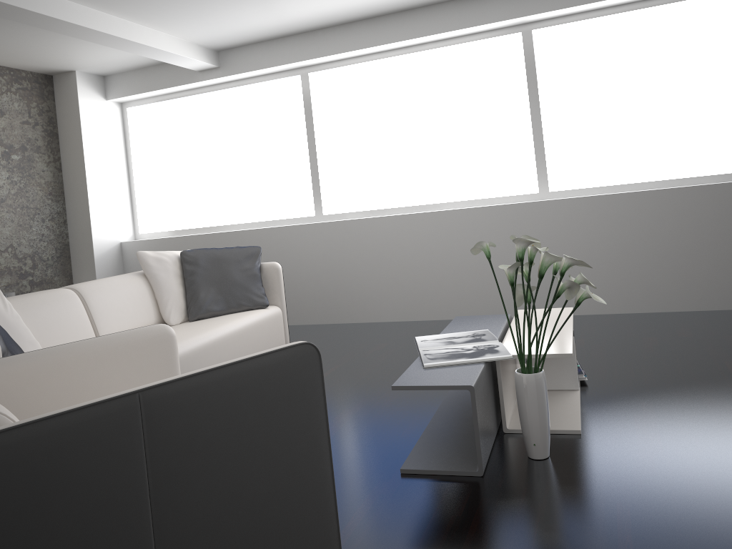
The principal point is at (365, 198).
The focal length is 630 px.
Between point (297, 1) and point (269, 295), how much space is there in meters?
2.12

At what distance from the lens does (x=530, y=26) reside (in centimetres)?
493

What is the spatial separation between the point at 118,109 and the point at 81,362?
16.3ft

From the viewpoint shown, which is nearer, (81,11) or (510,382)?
(510,382)

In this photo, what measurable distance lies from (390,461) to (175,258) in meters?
2.23

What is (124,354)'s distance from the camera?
1.90 m

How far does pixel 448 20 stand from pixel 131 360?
3.83m

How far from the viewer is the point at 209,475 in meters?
1.30

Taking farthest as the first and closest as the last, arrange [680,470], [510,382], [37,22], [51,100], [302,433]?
[51,100] > [37,22] > [510,382] > [680,470] > [302,433]

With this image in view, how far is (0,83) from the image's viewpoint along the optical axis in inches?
213

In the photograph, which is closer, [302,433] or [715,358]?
[302,433]

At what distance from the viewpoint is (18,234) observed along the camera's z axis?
5.41 meters

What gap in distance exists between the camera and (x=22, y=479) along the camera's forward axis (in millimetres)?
1058

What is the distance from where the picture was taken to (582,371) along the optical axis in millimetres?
3088

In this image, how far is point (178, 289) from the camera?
3942mm

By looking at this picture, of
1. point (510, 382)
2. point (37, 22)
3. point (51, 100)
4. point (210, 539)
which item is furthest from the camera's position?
point (51, 100)

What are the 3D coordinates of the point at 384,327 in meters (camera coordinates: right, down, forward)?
(0.14, 1.02, 4.99)

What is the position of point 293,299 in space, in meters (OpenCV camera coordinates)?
(-0.63, 0.88, 5.50)

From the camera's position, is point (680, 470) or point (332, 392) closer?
point (680, 470)

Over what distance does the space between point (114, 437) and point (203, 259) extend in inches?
117

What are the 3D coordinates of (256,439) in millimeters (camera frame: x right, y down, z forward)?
(-240, 528, 1384)

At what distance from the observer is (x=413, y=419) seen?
280 centimetres

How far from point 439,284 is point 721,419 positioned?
2716 millimetres
